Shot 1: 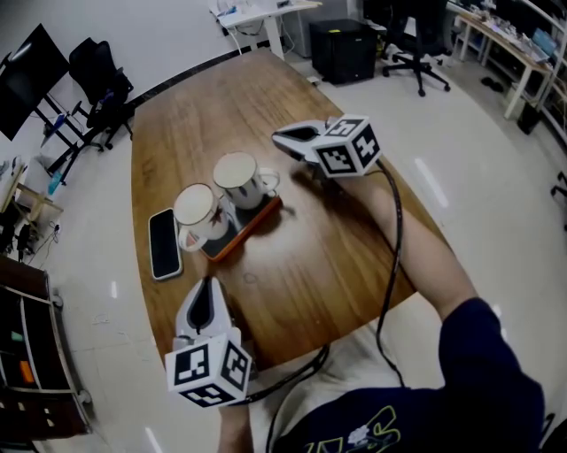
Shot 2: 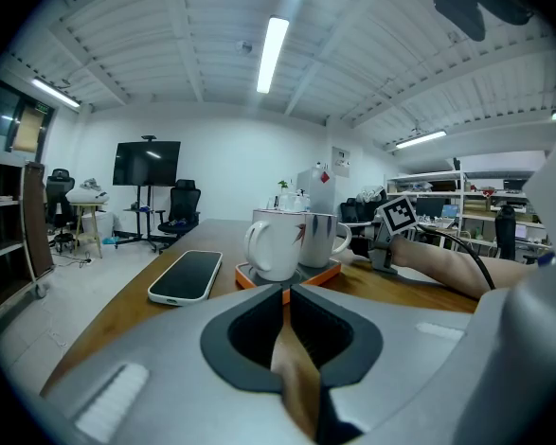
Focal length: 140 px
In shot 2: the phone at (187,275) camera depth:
181 mm
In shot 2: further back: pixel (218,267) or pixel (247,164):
pixel (247,164)
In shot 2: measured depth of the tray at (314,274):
222 mm
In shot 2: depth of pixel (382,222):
261 mm
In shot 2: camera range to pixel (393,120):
2068 mm
